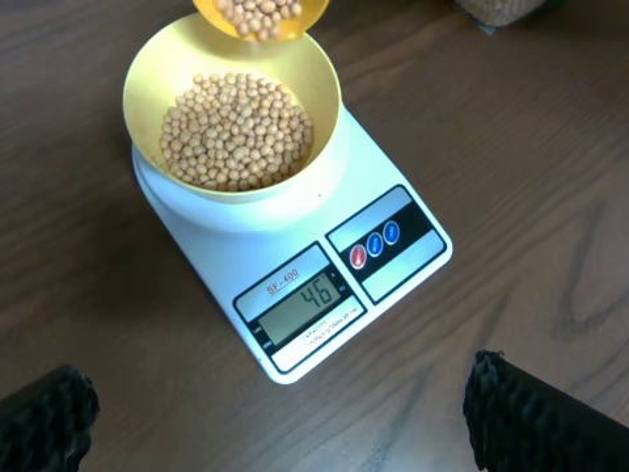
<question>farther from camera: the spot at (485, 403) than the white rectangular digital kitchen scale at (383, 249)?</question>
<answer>no</answer>
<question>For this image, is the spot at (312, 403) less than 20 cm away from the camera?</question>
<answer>no</answer>
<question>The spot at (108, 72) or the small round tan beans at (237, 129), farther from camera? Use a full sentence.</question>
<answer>In this photo, of the spot at (108, 72) and the small round tan beans at (237, 129), the more distant one is the spot at (108, 72).</answer>
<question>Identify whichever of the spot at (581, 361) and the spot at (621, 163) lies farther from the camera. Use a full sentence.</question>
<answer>Between the spot at (581, 361) and the spot at (621, 163), the more distant from the lens is the spot at (621, 163).</answer>
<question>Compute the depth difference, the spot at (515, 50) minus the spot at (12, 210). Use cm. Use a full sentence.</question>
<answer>The distance from the camera to the spot at (515, 50) exceeds that to the spot at (12, 210) by 11.1 cm.</answer>
